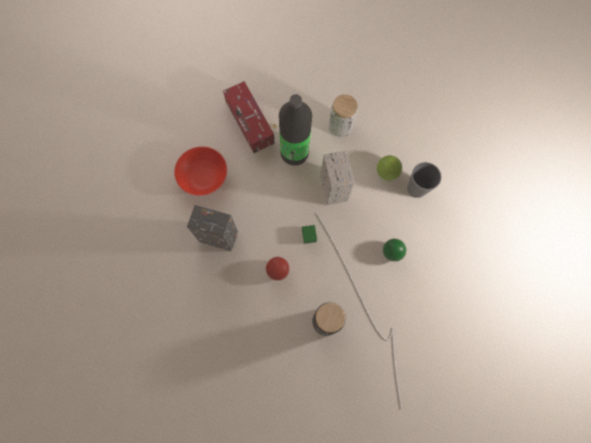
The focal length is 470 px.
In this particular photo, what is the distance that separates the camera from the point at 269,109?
1.487 metres

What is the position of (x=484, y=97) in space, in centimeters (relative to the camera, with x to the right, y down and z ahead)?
(60.3, -39.6, 150.7)

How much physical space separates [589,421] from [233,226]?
42.37 inches

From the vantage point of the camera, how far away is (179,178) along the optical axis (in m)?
1.386

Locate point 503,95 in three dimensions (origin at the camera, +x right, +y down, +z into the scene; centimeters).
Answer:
(66.6, -40.3, 151.0)

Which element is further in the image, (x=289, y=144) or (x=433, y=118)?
(x=433, y=118)

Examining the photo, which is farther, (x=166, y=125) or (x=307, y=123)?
(x=166, y=125)

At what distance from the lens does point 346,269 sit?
1.347 metres

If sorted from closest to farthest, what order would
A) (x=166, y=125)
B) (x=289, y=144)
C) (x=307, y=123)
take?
(x=307, y=123), (x=289, y=144), (x=166, y=125)

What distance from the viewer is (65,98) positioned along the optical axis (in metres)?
1.490

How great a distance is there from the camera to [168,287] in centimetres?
133.1

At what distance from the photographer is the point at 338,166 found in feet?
4.145

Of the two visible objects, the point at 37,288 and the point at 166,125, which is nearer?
the point at 37,288

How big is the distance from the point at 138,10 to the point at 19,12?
39.5 cm

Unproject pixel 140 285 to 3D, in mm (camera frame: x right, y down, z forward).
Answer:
(-436, 181, 1331)

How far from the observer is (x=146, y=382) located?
4.136 ft

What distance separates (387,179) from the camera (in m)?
1.389

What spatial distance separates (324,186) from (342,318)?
40.3 centimetres

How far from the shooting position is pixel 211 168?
1426 mm

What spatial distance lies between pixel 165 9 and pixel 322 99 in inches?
24.40

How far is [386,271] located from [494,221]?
14.22 inches

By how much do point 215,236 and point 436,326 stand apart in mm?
654

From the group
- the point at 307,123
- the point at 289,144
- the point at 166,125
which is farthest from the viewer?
the point at 166,125
